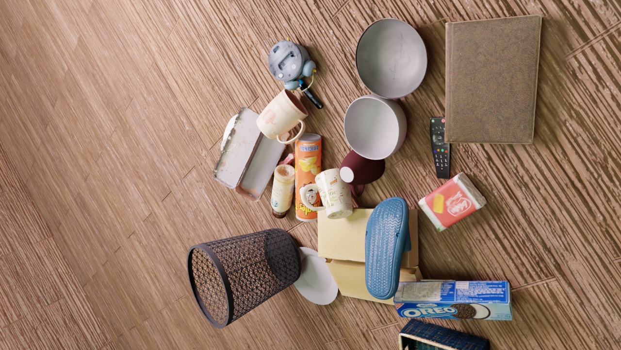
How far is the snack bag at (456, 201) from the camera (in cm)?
88.8
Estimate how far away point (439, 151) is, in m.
0.872
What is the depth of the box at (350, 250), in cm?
104.2
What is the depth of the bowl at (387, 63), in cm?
85.3
